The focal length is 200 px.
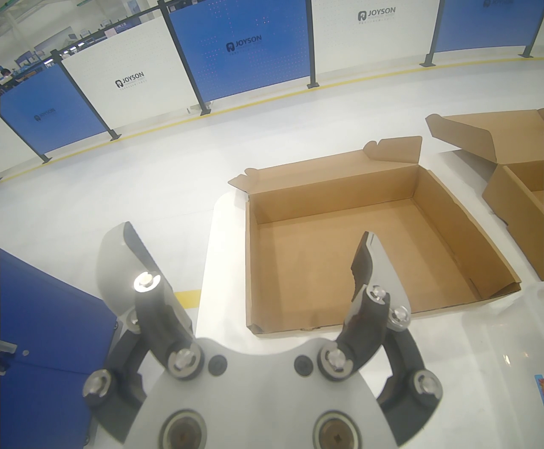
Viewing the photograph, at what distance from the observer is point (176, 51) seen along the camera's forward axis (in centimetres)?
235.4

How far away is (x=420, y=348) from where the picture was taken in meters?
0.238

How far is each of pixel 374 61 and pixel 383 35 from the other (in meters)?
0.301

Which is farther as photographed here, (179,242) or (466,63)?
(466,63)

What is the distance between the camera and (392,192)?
374 millimetres

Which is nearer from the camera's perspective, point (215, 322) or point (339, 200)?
point (215, 322)

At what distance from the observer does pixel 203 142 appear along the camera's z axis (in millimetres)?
2321

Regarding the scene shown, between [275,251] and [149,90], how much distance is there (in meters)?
3.400

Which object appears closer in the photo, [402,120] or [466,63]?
[402,120]

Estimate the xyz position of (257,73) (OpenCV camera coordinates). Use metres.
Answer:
(-0.082, -1.978, 2.593)

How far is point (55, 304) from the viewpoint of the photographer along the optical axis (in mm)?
764

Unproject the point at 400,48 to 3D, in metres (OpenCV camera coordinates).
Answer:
(1.731, -2.219, 2.369)

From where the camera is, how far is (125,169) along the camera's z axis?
2.315 meters

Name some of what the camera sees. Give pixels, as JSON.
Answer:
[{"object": "blue cabinet", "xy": [38, 323]}]

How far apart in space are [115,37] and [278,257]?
338.4 cm

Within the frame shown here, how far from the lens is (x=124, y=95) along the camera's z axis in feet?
8.875

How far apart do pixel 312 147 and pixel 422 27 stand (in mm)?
2243

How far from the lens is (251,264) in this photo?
28.9 centimetres
